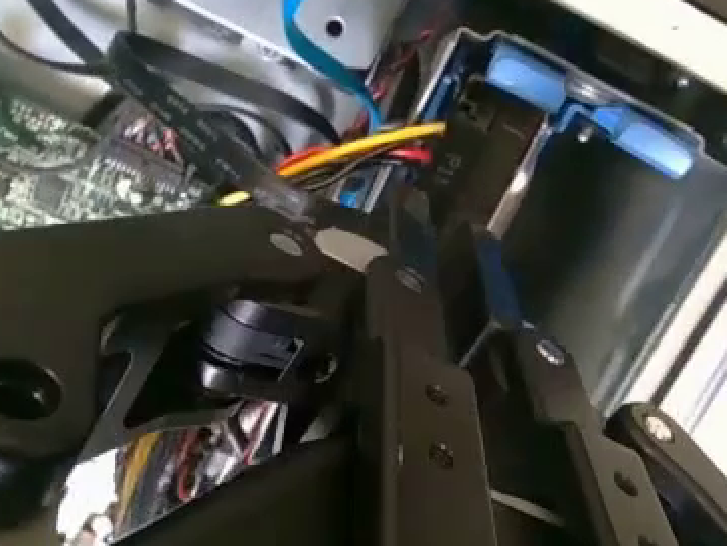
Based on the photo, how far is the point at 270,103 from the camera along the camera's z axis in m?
0.310

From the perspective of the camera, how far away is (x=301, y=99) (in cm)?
31.2

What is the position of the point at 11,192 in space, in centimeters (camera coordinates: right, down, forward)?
(-13.7, -3.1, 31.6)

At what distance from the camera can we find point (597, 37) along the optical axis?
6.45 inches

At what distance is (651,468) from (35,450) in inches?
3.05

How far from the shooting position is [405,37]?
8.54 inches

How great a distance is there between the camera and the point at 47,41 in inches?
12.28

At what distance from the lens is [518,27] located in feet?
0.545

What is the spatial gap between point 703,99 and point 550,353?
0.079 meters

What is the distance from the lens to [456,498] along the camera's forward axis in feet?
0.252

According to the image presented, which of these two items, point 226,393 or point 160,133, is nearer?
point 226,393

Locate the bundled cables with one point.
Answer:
(349, 156)

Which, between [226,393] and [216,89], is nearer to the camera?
[226,393]

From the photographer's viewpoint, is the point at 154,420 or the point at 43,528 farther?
the point at 154,420

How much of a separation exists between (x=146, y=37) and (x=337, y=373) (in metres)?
0.238

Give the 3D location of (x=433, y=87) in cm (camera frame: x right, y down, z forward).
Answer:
(1.5, -4.0, 16.9)

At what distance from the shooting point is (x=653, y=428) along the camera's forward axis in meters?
0.113

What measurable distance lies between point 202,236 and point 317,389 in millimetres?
26
